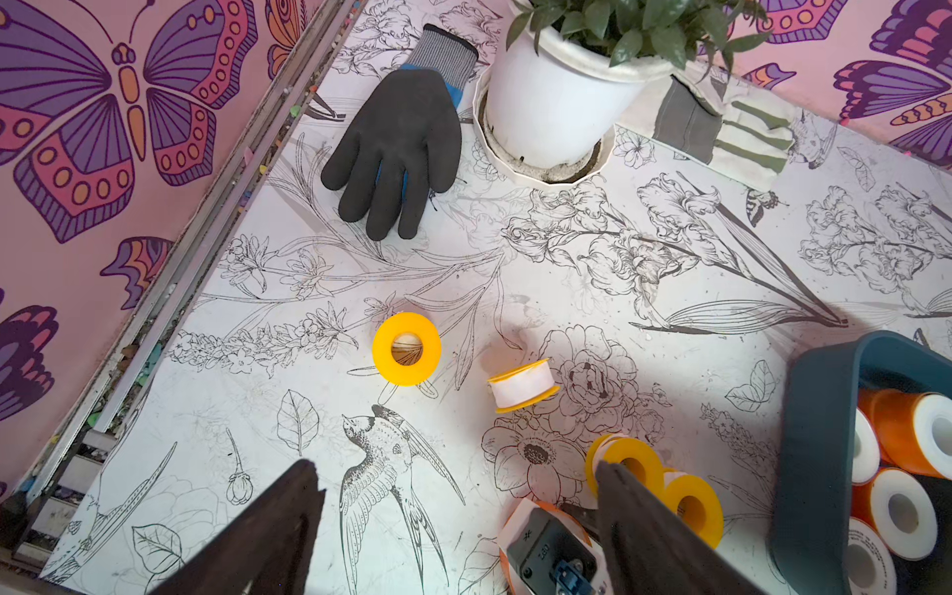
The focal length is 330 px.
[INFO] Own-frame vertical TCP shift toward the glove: Up.
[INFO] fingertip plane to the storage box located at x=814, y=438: 15.2 cm.
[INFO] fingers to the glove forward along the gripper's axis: 29.1 cm.
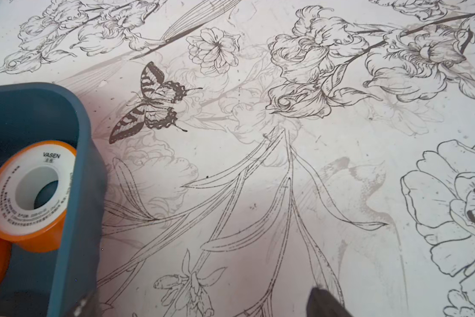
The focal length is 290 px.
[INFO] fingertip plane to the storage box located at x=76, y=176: 7.0 cm.
